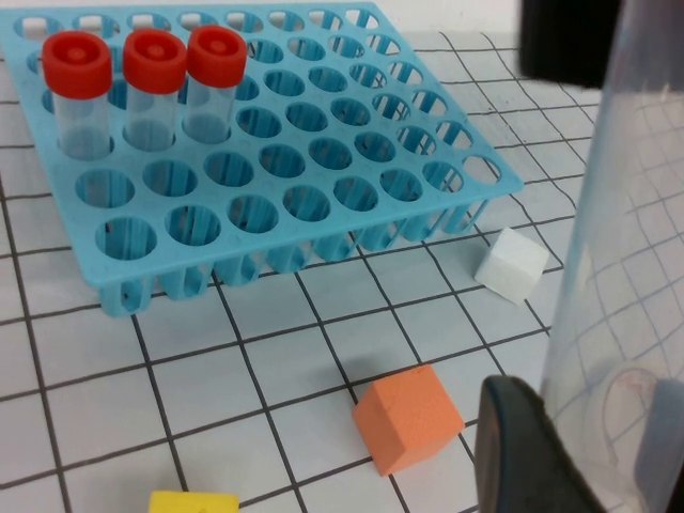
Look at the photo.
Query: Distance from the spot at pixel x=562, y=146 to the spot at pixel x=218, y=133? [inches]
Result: 13.4
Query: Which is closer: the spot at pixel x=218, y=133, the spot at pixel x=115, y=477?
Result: spot at pixel x=115, y=477
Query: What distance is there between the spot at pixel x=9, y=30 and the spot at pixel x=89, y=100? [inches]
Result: 5.6
